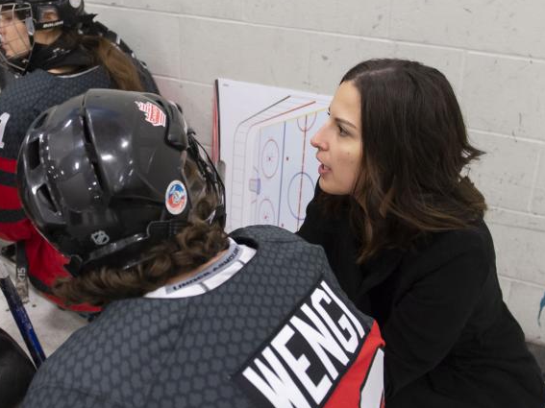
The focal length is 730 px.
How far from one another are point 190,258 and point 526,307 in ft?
5.91

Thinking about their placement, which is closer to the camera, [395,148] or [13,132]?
[395,148]

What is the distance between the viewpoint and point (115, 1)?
2.55m

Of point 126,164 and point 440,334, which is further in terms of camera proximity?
point 440,334

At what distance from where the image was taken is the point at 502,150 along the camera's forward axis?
2.26m

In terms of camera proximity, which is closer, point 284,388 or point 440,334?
point 284,388

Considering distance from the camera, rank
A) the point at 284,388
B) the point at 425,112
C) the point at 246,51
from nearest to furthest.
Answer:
the point at 284,388, the point at 425,112, the point at 246,51

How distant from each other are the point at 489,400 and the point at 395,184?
0.56 meters

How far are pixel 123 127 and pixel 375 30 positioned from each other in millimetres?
1388

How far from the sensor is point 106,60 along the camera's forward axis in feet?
7.29

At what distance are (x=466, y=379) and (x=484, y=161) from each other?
0.79 metres

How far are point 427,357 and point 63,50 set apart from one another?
1.37 meters

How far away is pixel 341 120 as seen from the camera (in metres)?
1.57

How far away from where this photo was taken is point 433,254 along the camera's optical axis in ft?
5.10

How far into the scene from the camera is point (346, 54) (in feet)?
7.51

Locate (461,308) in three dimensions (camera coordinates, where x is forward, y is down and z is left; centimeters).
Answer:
(158, 21, -38)

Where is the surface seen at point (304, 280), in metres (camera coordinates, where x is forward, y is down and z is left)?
(1.04, 0.11, -0.04)

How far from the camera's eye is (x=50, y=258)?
2239 millimetres

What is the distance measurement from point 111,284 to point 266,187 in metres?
1.71

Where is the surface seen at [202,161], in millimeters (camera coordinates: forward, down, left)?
(1115, -65, 108)

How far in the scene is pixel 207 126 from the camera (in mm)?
2674

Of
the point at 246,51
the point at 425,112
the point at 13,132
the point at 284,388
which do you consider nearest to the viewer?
the point at 284,388

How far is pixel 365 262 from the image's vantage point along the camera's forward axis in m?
1.69
